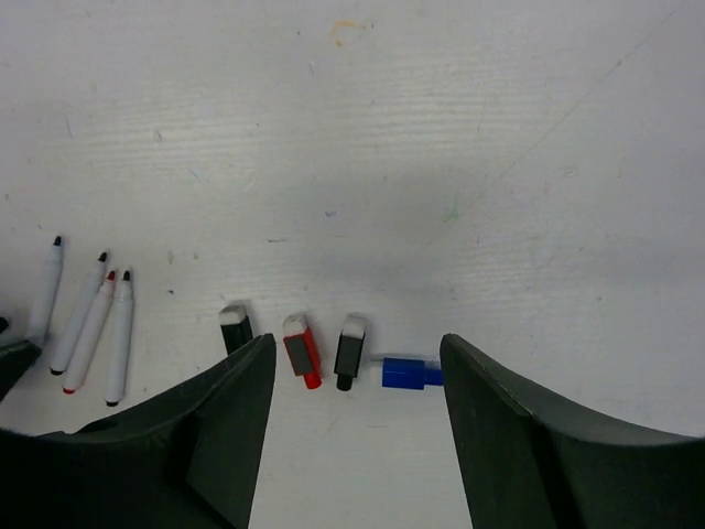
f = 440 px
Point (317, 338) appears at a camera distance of 0.242m.
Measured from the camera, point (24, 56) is 0.222m away.
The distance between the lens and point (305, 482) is 0.267m.
